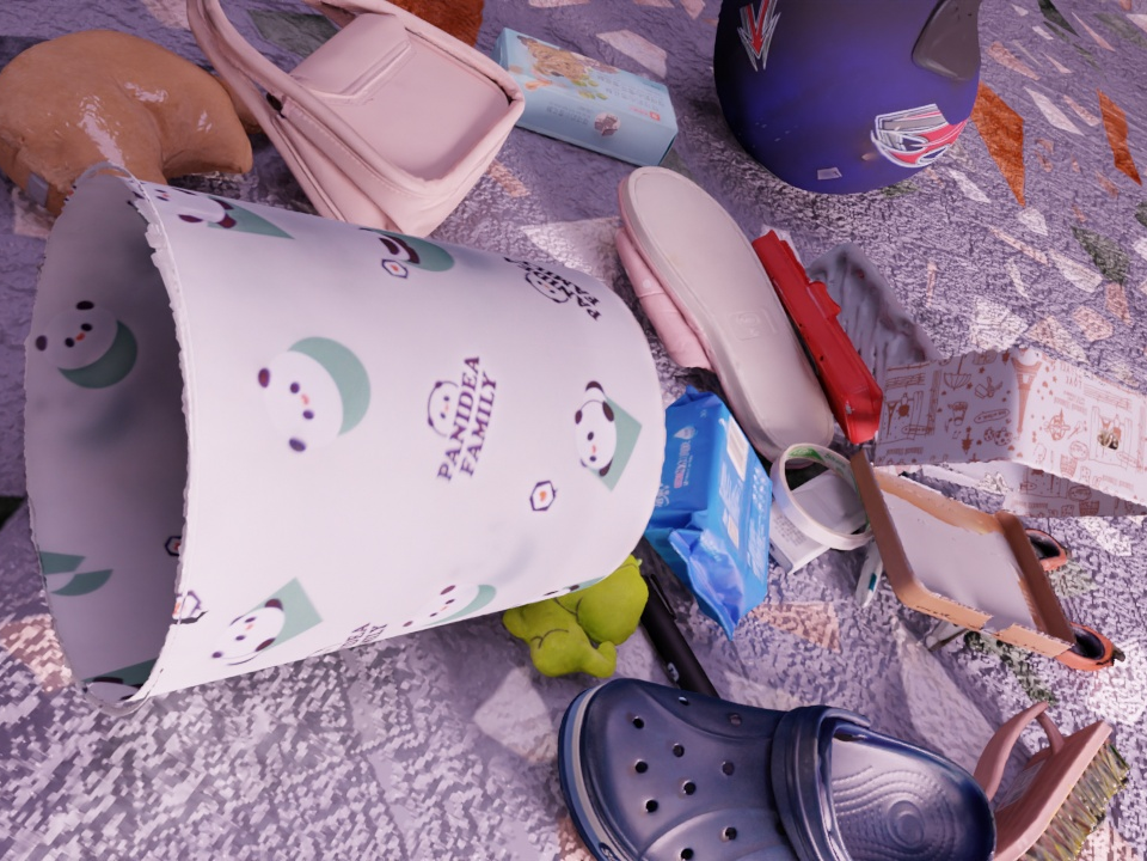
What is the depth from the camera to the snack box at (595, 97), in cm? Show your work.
Edges: (492, 55), (677, 122)
Actual span parallel to the image plane: about 18.0 cm
Span in pixels = sqrt((677 - 492)^2 + (122 - 55)^2) = 197 px
Focal length: about 1100 px
Depth = focal length * actual span / span in pixels = 1100 * 18.0 / 197 = 100.5 cm
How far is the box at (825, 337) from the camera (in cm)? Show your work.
Edges: (771, 229), (873, 441)
Actual span parallel to the image plane: about 19.2 cm
Span in pixels = sqrt((873 - 771)^2 + (441 - 229)^2) = 235 px
Depth = focal length * actual span / span in pixels = 1100 * 19.2 / 235 = 89.9 cm
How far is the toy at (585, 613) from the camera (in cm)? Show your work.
Edges: (502, 622), (640, 561)
Actual span parallel to the image plane: about 8.8 cm
Span in pixels = sqrt((640 - 502)^2 + (622 - 561)^2) = 151 px
Depth = focal length * actual span / span in pixels = 1100 * 8.8 / 151 = 64.1 cm
